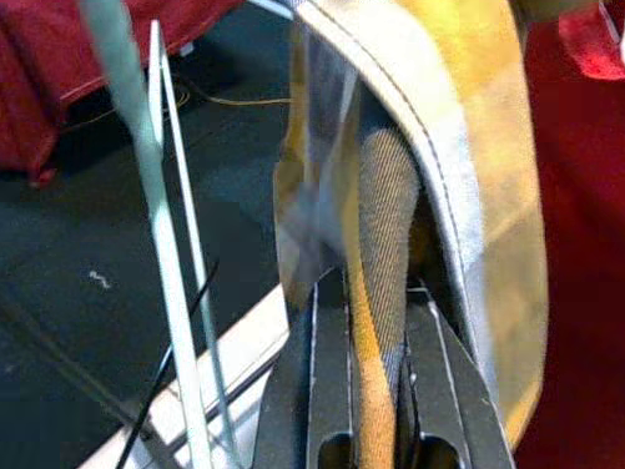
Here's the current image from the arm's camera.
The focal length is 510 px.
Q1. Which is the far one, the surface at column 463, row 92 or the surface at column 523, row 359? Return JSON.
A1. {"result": "surface at column 523, row 359"}

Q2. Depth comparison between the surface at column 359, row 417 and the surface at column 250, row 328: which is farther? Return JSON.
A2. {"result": "surface at column 250, row 328"}

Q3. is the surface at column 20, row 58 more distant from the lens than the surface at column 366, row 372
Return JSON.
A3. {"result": true}

